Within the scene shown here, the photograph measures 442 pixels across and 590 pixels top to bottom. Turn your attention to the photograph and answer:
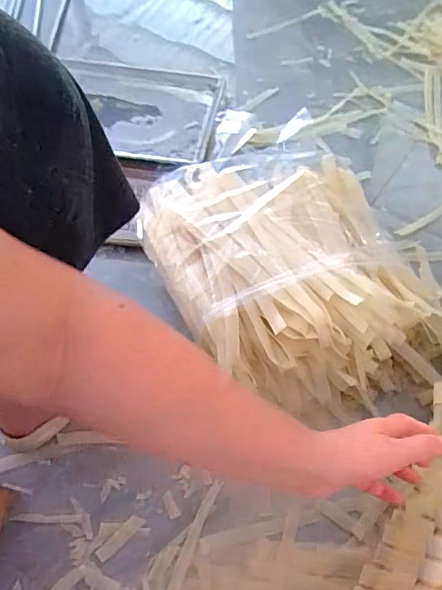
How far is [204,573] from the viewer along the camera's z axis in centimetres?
49.6

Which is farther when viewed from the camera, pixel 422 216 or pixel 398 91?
pixel 398 91

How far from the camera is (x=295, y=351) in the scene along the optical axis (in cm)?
54.5

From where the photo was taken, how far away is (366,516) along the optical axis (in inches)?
20.23

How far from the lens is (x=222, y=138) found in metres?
0.817

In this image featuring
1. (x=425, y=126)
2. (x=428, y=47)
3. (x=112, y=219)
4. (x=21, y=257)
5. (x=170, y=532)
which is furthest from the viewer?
(x=428, y=47)

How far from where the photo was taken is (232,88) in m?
1.142

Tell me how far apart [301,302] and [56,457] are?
0.393 meters

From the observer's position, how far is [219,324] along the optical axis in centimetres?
55.3

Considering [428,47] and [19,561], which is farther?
[428,47]

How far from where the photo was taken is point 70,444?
0.615m

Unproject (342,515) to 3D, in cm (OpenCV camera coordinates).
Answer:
(15.9, 28.9, 52.0)

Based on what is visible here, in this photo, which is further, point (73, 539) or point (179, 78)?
point (179, 78)

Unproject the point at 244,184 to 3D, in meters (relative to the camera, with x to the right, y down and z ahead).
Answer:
(0.041, -0.152, 0.683)

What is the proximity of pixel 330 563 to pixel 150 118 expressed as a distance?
2.545ft

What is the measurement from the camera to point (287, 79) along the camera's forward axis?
1116mm

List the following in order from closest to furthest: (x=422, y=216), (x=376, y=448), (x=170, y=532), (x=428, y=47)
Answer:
(x=376, y=448) → (x=170, y=532) → (x=422, y=216) → (x=428, y=47)

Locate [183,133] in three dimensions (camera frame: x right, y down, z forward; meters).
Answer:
(-0.054, -0.265, 0.841)

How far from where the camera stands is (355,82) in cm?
106.8

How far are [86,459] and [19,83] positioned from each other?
17.46 inches

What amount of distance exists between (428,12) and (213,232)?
1005mm

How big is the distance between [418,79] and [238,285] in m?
0.834

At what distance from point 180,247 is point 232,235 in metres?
0.077
